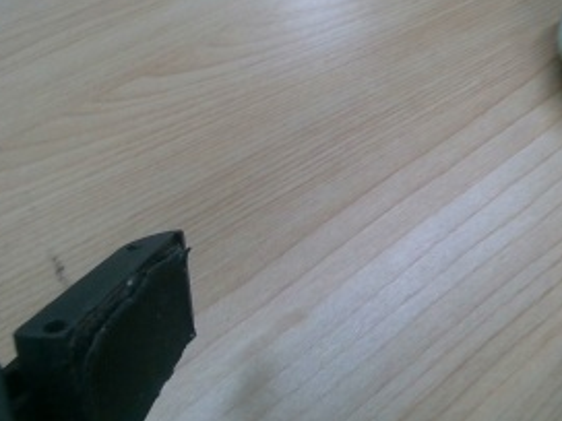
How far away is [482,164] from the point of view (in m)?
0.161

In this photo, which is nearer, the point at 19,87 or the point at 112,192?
the point at 112,192

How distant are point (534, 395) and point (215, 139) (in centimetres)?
14.1

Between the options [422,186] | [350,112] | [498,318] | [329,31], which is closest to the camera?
[498,318]

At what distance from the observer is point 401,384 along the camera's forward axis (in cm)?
12.7

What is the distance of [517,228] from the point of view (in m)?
0.147

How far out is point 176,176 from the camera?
173 mm

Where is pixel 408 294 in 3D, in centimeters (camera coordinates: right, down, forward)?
(4.1, 2.7, 14.0)

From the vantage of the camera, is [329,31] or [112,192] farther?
[329,31]

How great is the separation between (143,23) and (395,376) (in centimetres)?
18.9

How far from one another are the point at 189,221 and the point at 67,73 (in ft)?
0.317

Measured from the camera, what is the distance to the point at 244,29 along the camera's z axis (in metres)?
0.209

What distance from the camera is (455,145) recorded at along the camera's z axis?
0.545 ft

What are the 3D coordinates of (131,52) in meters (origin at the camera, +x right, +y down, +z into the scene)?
(-0.065, -0.069, 0.209)

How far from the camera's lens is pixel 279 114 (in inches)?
7.19

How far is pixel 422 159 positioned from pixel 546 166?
0.047m

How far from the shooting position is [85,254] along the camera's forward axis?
161mm

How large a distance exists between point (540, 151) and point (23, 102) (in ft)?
0.684

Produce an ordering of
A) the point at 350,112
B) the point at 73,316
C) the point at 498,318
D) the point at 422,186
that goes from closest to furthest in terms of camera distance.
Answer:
the point at 73,316 → the point at 498,318 → the point at 422,186 → the point at 350,112

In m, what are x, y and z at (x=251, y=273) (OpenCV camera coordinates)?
(-0.009, 0.021, 0.150)

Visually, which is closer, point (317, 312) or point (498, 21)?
point (317, 312)

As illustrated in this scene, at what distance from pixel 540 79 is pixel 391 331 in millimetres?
127

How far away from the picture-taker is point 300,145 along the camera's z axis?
0.571ft
